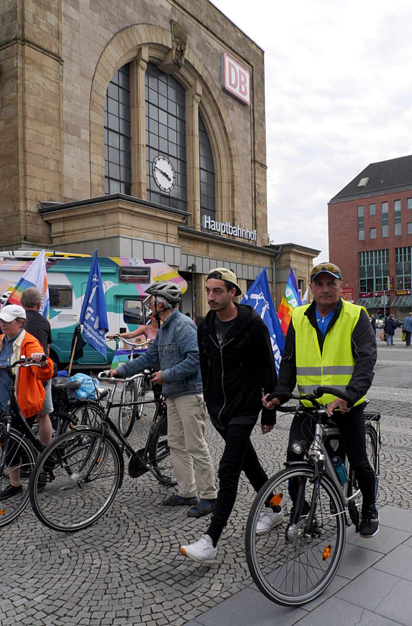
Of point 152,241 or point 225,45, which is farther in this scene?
point 225,45

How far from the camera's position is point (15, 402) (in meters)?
4.30

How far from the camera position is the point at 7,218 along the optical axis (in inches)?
756

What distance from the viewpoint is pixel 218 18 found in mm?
28906

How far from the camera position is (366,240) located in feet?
253

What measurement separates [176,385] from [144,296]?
9.71 meters

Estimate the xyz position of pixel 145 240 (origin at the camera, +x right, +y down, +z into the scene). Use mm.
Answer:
(-2300, -2756, 19500)

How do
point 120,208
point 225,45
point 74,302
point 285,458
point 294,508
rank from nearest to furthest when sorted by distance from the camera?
1. point 294,508
2. point 285,458
3. point 74,302
4. point 120,208
5. point 225,45

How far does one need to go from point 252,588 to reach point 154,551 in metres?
0.81

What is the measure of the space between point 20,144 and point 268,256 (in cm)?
1703

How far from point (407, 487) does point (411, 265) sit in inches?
2904

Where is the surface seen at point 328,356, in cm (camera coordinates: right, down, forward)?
(76, 27, 319)

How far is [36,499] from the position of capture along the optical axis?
11.7 ft

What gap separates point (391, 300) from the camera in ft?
240

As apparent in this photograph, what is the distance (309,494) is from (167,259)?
18.2m

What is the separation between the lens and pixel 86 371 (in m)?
13.7

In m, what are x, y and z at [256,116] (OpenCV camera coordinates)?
(3.16, -12.41, 32.53)

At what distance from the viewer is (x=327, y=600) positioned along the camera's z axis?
9.06 ft

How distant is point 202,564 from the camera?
10.7ft

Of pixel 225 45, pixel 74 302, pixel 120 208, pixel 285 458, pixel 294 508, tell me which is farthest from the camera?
pixel 225 45

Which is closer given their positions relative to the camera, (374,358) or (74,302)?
(374,358)

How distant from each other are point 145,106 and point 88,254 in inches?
398

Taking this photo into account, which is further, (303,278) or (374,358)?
(303,278)
